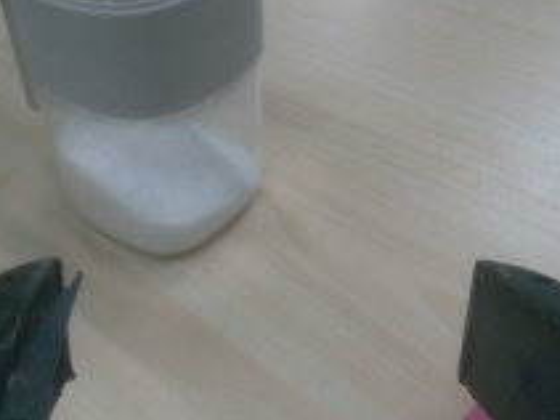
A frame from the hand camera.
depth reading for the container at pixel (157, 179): 21 centimeters
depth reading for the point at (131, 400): 18 centimeters
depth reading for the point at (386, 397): 19 centimeters
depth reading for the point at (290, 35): 37 centimeters
